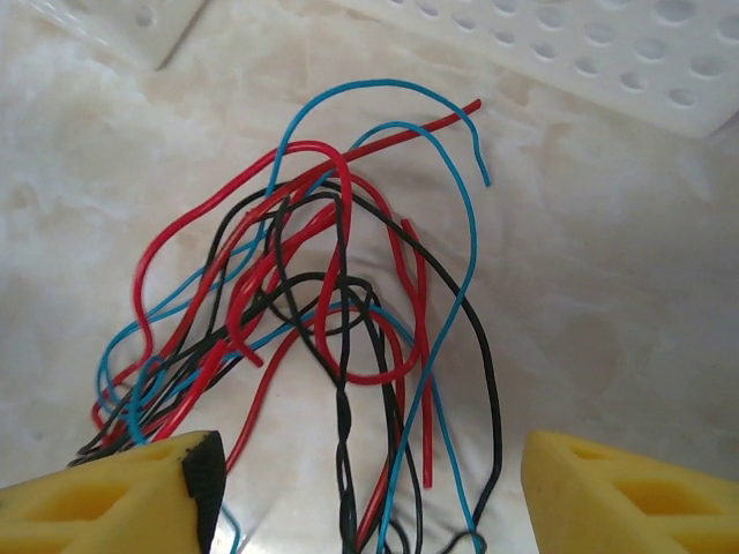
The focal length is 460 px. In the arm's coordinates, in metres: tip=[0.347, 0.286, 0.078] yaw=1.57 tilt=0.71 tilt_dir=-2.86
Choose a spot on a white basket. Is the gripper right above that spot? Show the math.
White basket: at (655, 60)
Going straight down, the gripper lands at: (414, 427)
Gap right in the picture: about 0.075 m
Gap up in the picture: about 0.102 m
Picture right, in the arm's axes = (cos(yaw), sin(yaw)) = (cos(1.57), sin(1.57)) = (0.001, 1.000)
Picture up, in the arm's axes = (-sin(yaw), cos(yaw)) = (-1.000, 0.001)
Move = gap right * picture right + gap up * picture up = 0.075 * (0.001, 1.000) + 0.102 * (-1.000, 0.001) = (-0.102, 0.075) m
Goal = tip + move = (0.347, 0.286) + (-0.102, 0.075) = (0.245, 0.361) m
Length of the move = sqrt((-0.102)^2 + 0.075^2) = 0.127 m
Lined up (within 0.02 m)? 0.127 >= 0.02, so no
